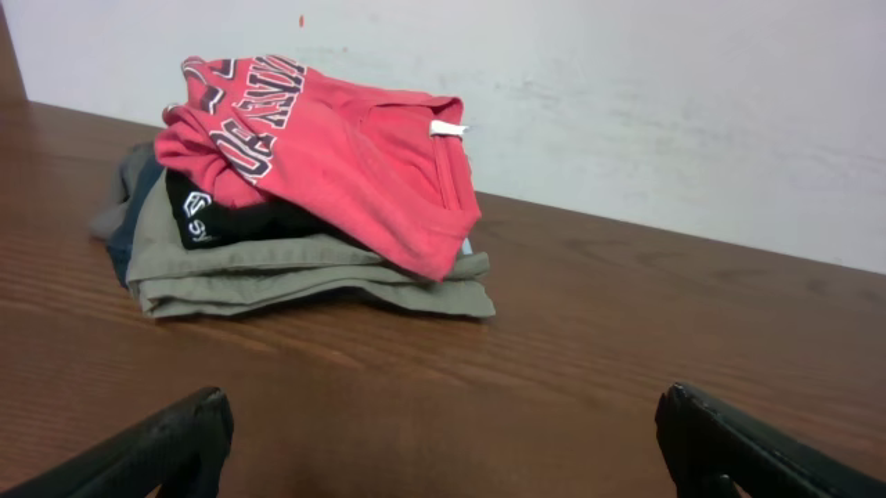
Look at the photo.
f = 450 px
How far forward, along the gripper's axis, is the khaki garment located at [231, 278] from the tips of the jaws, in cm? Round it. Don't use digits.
twenty centimetres

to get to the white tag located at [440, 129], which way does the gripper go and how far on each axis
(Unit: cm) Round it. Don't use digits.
zero centimetres to the left, then zero centimetres up, then thirty centimetres forward

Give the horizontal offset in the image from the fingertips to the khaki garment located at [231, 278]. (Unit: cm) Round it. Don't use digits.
fifteen centimetres to the left

